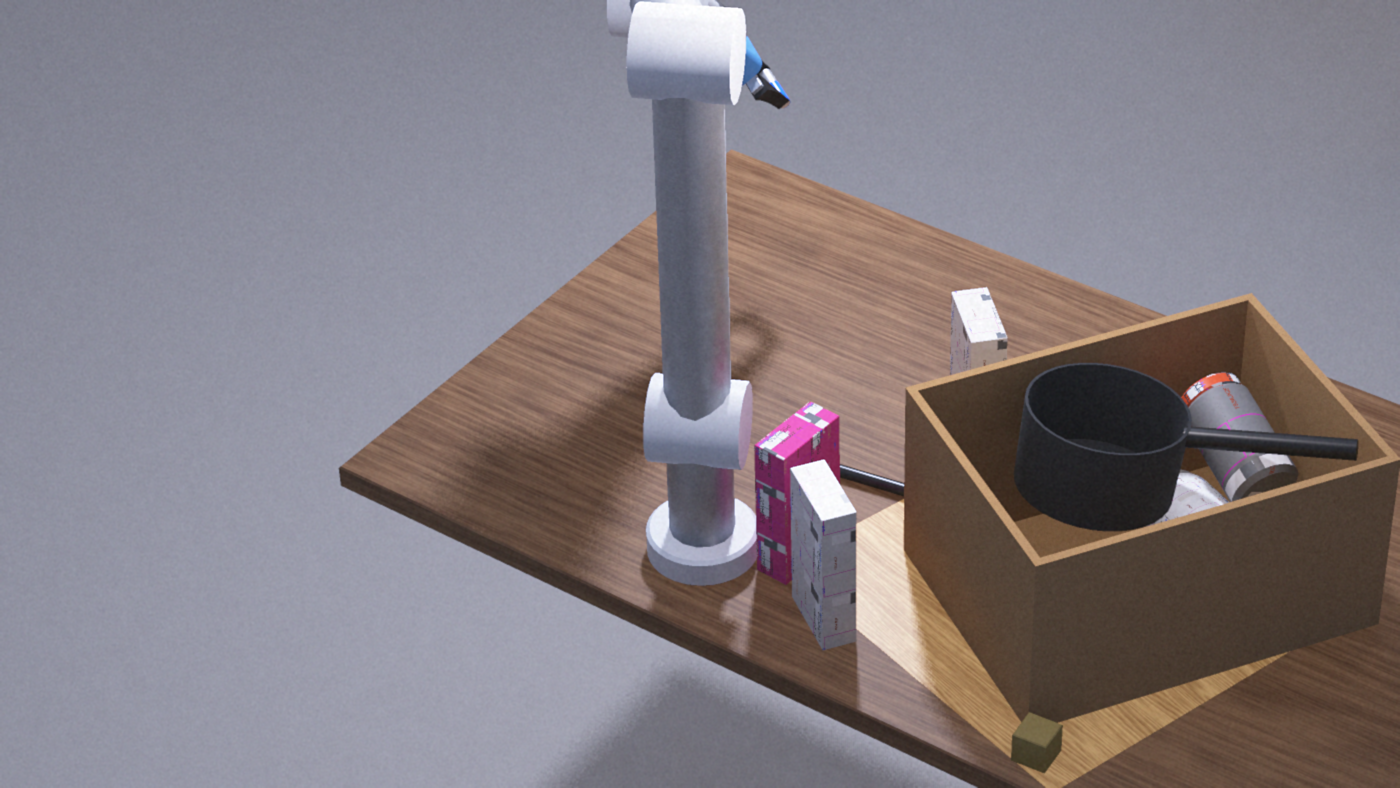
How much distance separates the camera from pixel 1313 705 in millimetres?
3293

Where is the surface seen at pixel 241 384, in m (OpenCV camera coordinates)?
(-0.710, -0.015, 5.092)

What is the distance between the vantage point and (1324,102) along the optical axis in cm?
561.9

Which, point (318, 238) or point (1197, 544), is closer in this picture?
point (1197, 544)

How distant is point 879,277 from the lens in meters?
3.88

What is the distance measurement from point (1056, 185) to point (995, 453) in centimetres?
205.9

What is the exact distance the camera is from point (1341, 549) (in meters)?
3.29

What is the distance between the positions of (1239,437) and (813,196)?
86.8cm

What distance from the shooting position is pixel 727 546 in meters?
3.46

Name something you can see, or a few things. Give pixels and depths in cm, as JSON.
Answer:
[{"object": "pot", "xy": [1123, 425], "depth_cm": 343.0}, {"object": "jar", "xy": [1236, 413], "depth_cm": 334.4}]

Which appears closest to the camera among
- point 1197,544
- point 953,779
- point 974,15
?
point 1197,544

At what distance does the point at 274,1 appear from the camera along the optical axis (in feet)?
19.60

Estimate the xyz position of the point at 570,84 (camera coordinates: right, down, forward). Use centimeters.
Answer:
(-22.6, -53.9, 573.0)

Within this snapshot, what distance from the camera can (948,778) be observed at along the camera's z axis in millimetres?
4380

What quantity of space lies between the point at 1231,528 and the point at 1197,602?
0.09m

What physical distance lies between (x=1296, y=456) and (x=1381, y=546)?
16.9 centimetres

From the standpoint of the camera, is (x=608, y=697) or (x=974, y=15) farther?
(x=974, y=15)

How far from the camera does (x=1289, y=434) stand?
3.29 metres
